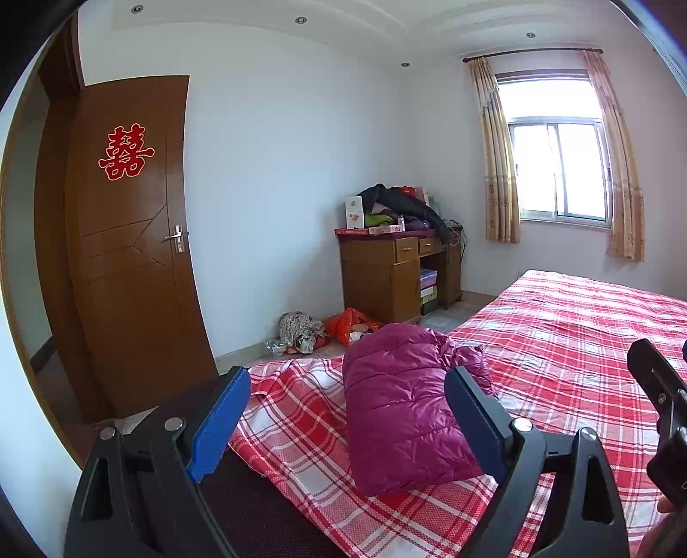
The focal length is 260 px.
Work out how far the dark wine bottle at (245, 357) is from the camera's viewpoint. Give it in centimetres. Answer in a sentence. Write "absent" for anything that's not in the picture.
absent
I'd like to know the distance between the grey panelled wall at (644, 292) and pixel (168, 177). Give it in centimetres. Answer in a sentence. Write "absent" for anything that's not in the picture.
absent
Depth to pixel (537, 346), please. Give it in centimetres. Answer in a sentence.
The camera is 50.5 cm from pixel (537, 346).
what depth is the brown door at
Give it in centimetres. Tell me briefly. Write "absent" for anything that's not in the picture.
Roughly 98.2 cm.
